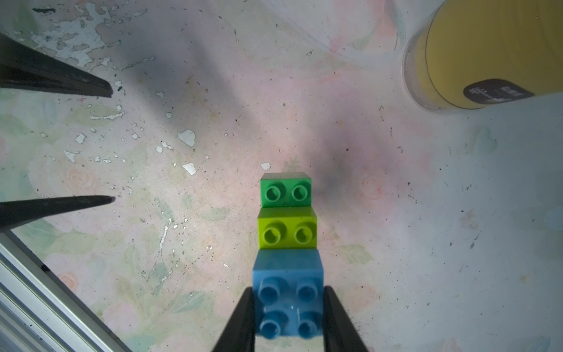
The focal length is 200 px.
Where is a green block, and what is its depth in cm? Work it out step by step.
Location: (286, 225)
Opposite edges: (258, 228), (316, 227)
Apparent size = √((316 - 258)² + (228 - 227)²) = 58 px
Actual size ≈ 2.9 cm
Distance = focal length × actual size / apparent size = 200 × 2.9 / 58 = 10.0 cm
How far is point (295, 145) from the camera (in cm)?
25.5
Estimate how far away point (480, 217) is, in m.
0.283
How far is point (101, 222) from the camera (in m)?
0.254
